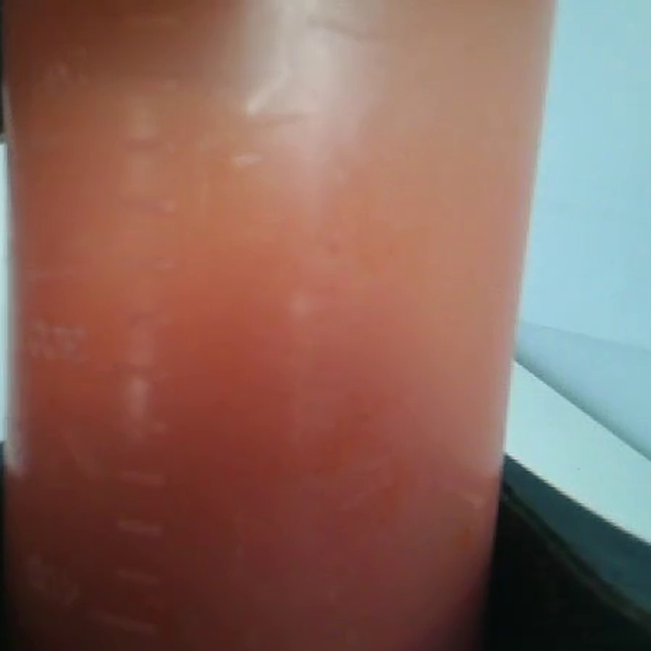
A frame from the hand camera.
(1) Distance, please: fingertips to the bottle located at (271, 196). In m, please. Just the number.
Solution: 0.069
